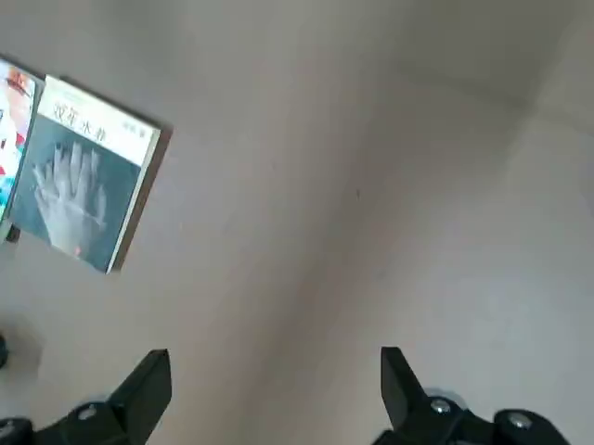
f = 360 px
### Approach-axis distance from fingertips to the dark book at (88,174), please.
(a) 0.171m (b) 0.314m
b

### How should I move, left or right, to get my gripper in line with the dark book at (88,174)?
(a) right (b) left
b

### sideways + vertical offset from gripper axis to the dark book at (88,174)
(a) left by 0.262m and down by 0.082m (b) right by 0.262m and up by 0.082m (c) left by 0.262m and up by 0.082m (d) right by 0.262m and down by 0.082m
c

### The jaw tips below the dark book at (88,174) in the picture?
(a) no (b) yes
b

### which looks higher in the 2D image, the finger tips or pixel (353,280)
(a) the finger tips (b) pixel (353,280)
b

